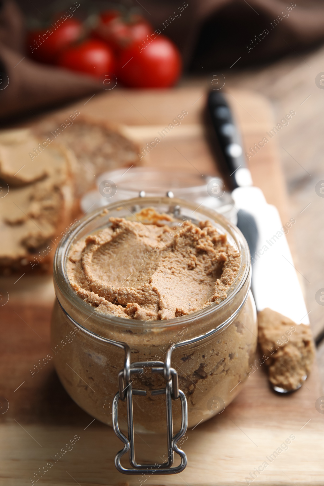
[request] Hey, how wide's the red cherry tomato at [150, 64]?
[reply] Around 3.5 cm.
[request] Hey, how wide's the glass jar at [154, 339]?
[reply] Around 9.4 cm.
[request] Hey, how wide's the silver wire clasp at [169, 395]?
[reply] Around 2.8 cm.
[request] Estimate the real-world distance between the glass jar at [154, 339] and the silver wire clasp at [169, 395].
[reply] Around 2.2 cm.
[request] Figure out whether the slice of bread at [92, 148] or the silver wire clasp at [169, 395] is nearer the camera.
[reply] The silver wire clasp.
